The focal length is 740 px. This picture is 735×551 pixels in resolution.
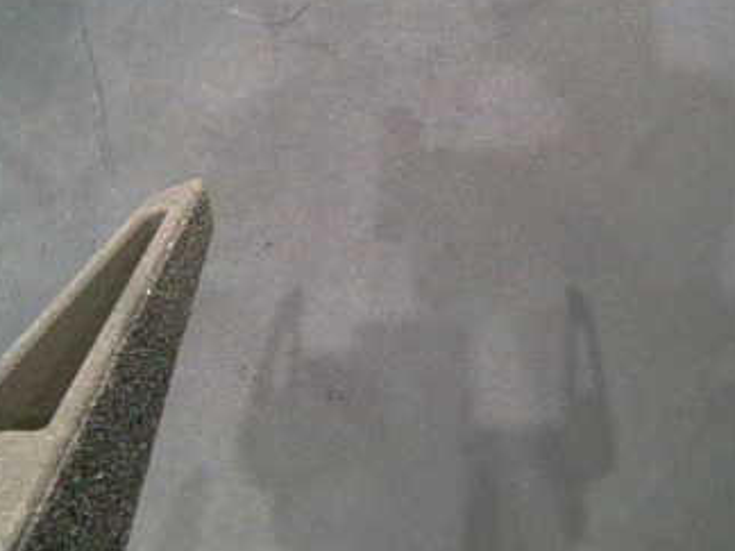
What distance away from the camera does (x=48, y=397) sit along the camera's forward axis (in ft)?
0.29

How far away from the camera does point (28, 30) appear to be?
28.1cm

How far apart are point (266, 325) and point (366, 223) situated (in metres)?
0.05

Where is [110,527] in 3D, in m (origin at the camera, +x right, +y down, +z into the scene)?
(-0.030, 0.030, 0.091)

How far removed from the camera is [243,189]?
0.27m

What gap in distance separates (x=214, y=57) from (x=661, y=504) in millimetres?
231

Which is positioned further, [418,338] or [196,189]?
[418,338]

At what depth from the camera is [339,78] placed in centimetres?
27.4

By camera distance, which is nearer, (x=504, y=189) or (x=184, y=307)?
(x=184, y=307)

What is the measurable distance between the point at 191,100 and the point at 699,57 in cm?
19.3

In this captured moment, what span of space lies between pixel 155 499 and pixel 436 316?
0.12 metres

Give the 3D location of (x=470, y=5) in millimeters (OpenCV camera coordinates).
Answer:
(39, -103, 273)

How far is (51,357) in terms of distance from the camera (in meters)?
0.09

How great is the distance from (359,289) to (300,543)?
91 millimetres

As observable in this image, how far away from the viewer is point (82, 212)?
276mm

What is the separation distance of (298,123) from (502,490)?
15.2 cm

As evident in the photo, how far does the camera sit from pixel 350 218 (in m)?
0.27

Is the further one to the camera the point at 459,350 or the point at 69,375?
the point at 459,350

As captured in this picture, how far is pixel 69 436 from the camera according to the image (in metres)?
0.08

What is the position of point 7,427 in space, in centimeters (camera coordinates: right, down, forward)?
(-3.9, 1.6, 8.4)

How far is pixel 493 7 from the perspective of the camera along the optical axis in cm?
27.2

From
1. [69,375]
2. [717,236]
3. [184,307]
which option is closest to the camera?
[69,375]

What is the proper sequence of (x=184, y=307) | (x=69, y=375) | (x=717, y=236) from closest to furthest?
(x=69, y=375) < (x=184, y=307) < (x=717, y=236)
